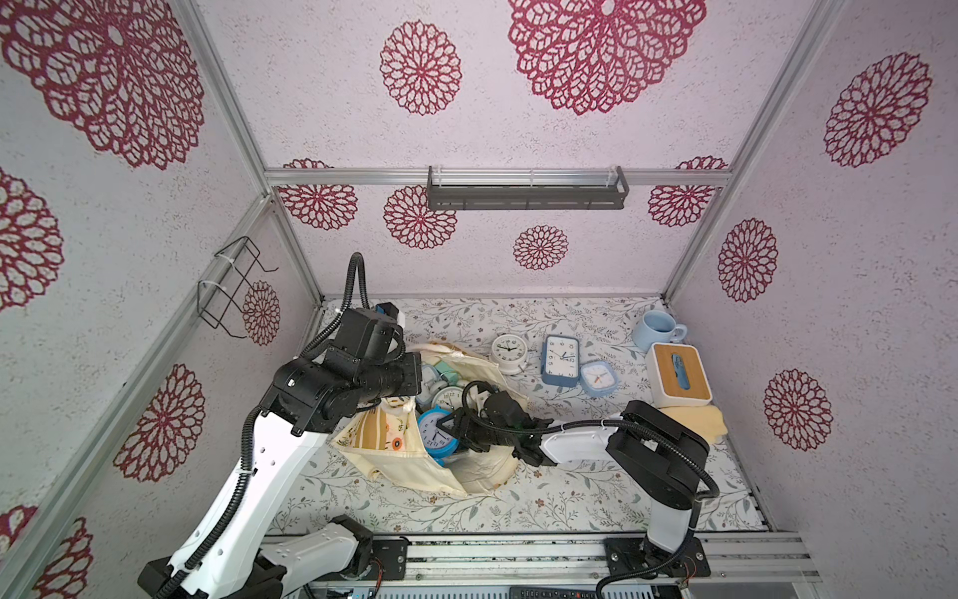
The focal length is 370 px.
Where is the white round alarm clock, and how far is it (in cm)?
(511, 349), 105.0 cm
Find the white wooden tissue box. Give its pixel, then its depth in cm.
(669, 374), 97.8 cm
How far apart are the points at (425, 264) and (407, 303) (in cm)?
14.2
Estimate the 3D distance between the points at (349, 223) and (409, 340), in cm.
37.7
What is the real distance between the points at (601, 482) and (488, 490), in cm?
28.5
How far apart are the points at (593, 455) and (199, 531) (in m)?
0.514
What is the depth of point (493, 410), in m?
0.703
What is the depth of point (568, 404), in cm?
98.4
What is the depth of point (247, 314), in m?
0.910
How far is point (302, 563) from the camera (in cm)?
51.0
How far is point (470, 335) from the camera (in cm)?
113.7
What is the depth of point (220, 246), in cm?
81.2
